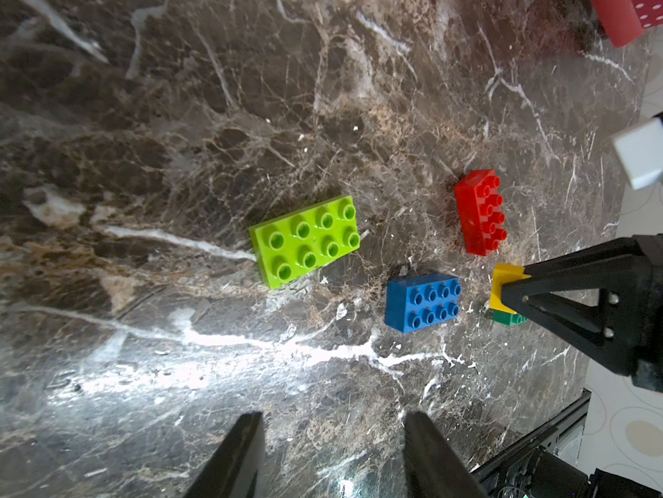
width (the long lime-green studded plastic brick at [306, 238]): 1.2 inches
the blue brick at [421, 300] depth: 8.6 inches
